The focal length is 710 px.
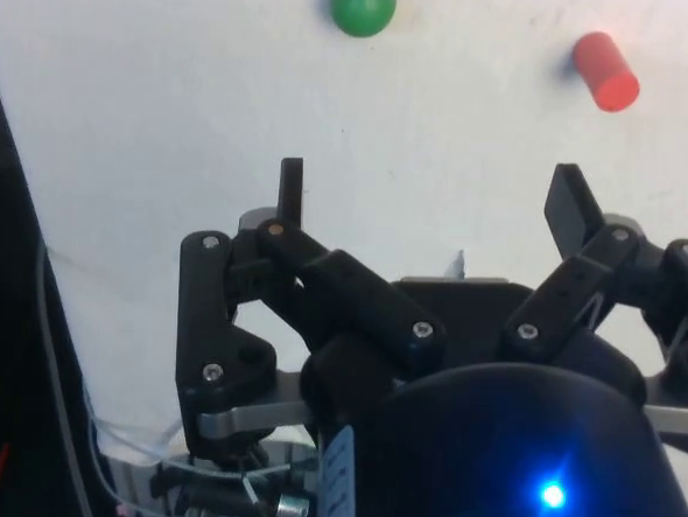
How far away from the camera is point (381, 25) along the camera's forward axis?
18.23 inches

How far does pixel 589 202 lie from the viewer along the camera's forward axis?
18.9cm

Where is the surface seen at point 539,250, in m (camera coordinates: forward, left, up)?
(0.640, -0.176, 0.007)

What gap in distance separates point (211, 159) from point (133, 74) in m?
0.09

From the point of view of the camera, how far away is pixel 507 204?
23.86 inches

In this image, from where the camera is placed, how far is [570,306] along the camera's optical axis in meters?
0.14

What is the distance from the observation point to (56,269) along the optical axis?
2.159 feet

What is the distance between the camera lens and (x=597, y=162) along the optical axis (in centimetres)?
57.7

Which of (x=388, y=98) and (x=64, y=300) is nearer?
(x=388, y=98)

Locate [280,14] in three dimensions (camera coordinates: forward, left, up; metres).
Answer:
(0.495, 0.044, 0.167)

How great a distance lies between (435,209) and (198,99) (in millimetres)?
215

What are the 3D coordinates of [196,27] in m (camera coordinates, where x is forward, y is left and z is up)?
(0.501, 0.103, 0.161)

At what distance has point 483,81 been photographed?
52.9 cm

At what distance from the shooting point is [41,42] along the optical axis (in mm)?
510

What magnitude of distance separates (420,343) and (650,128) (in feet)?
1.62

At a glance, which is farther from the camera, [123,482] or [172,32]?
[123,482]

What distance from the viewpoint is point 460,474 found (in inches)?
4.11

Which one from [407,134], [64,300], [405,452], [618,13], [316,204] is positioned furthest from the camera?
[64,300]

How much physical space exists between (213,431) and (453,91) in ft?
1.43

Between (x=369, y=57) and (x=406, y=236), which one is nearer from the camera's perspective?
(x=369, y=57)

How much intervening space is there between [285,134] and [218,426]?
1.438ft

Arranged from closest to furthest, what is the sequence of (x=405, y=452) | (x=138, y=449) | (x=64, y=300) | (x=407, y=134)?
(x=405, y=452), (x=407, y=134), (x=64, y=300), (x=138, y=449)

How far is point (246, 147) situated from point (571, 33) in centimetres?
25.5
